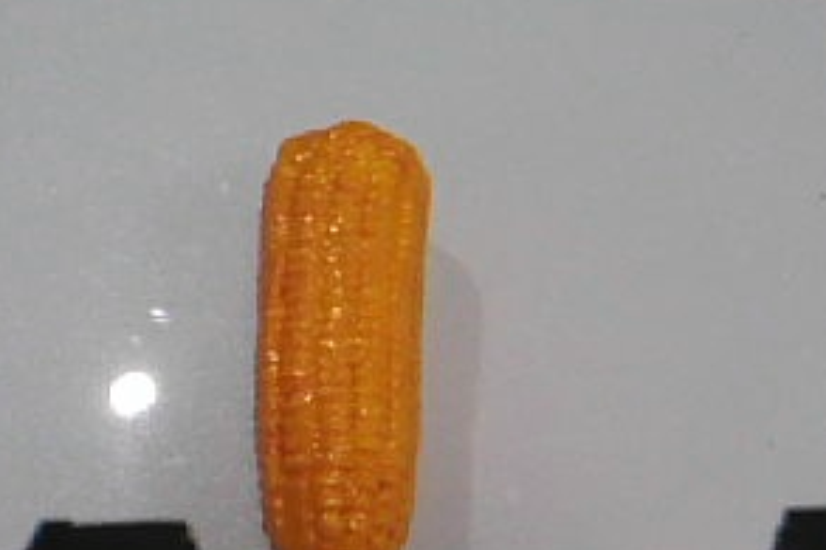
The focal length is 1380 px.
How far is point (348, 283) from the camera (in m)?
0.352
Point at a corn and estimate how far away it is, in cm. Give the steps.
Position in the image: (345, 210)
Endpoints: (259, 366), (419, 374)
Size in pixels = sqrt((419 - 259)^2 + (374 - 366)^2) = 160 px
Physical size ≈ 4.0 cm
Distance = focal length * physical size / size in pixels = 1380 * 4.0 / 160 = 34.5 cm
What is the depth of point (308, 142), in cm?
38.1
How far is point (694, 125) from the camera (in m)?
0.427
